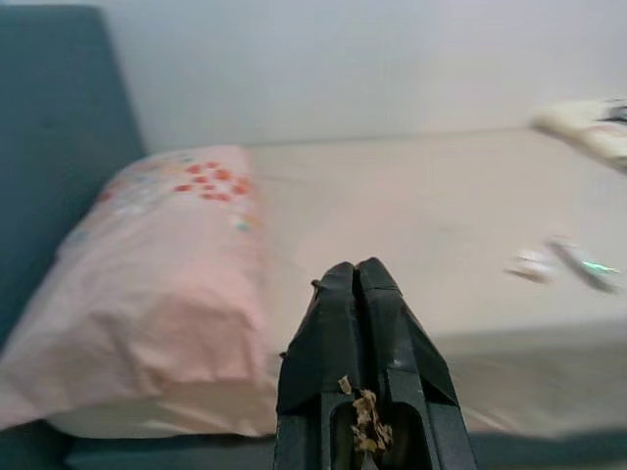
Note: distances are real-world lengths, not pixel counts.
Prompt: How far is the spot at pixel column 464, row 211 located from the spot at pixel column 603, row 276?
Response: The straight-line distance between the spot at pixel column 464, row 211 and the spot at pixel column 603, row 276 is 0.295 metres.

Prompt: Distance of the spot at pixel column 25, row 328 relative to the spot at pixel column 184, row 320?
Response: The actual distance between the spot at pixel column 184, row 320 and the spot at pixel column 25, row 328 is close to 0.224 metres.

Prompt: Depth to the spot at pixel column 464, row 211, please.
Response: Judging by eye, the spot at pixel column 464, row 211 is 0.896 metres from the camera.

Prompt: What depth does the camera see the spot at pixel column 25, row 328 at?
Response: The depth of the spot at pixel column 25, row 328 is 0.560 metres.

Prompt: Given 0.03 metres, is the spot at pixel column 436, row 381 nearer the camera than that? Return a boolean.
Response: false

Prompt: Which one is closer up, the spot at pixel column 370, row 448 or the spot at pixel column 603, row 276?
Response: From the camera's viewpoint, the closer of the spot at pixel column 370, row 448 and the spot at pixel column 603, row 276 is the spot at pixel column 370, row 448.

